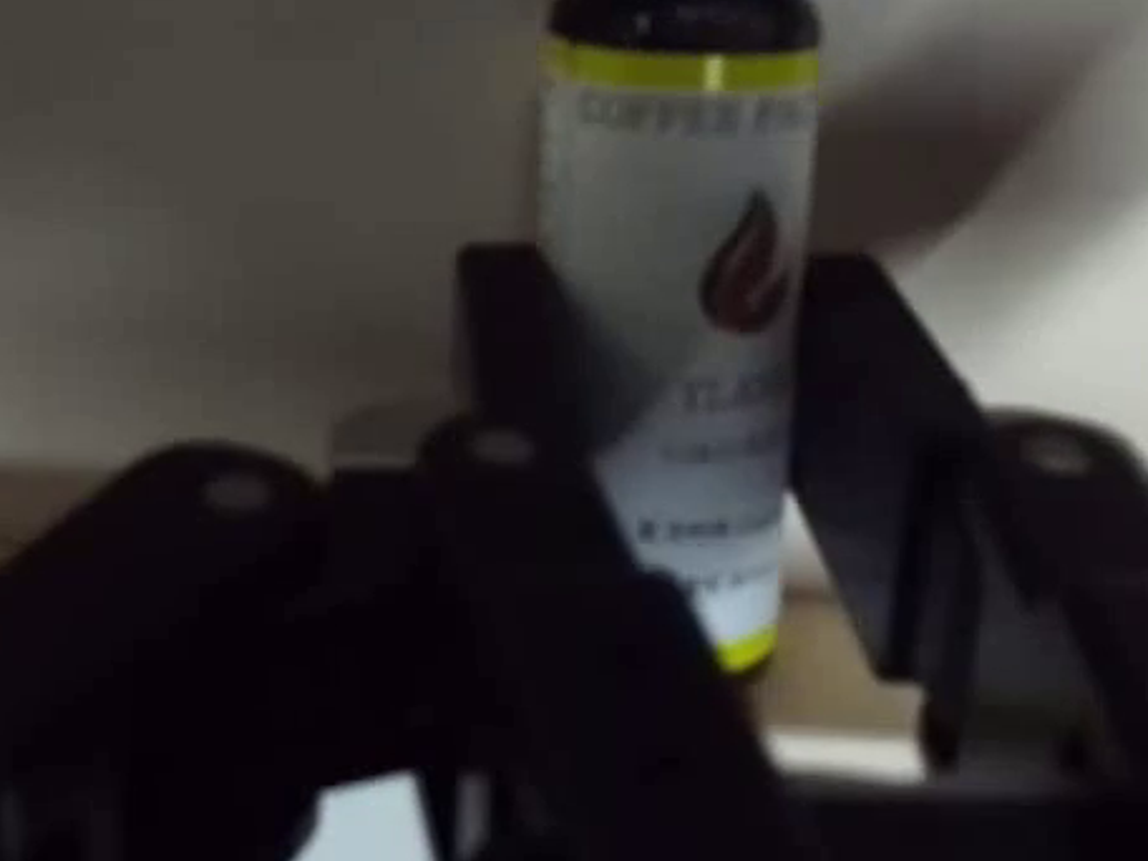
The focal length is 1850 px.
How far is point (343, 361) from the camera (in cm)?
17.8
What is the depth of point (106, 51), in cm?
16.6
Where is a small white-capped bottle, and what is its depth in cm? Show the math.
Pixel: (691, 174)
Edge pixels: (534, 233), (805, 249)
Apparent size = √((805 - 534)² + (249 - 233)²) = 271 px
Physical size ≈ 2.3 cm
Distance from the camera = focal length × physical size / apparent size = 1850 × 2.3 / 271 = 15.7 cm
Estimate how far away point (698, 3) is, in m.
0.152
